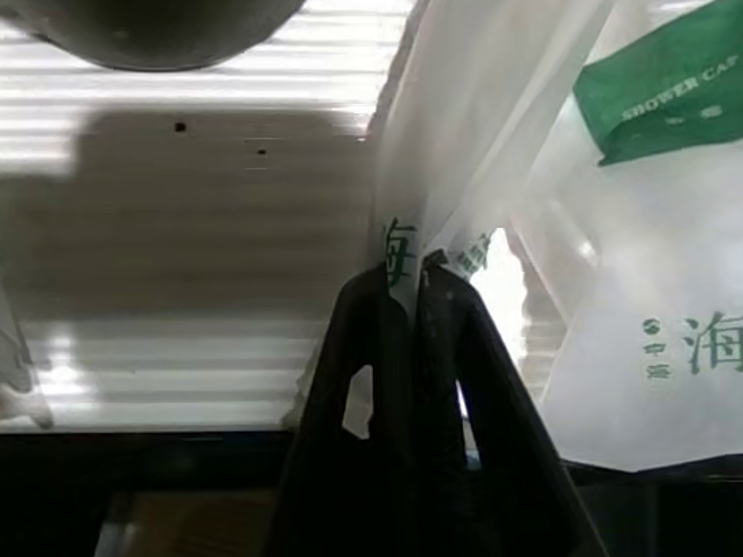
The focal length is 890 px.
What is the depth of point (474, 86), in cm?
14.0
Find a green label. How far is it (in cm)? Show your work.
Location: (698, 85)
Opposite edges: (661, 26), (711, 143)
Size in pixels = sqrt((711 - 661)^2 + (143 - 26)^2) = 127 px
Physical size ≈ 2.1 cm
Distance = focal length * physical size / size in pixels = 890 * 2.1 / 127 = 14.7 cm
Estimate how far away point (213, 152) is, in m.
0.143
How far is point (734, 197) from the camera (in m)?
0.135
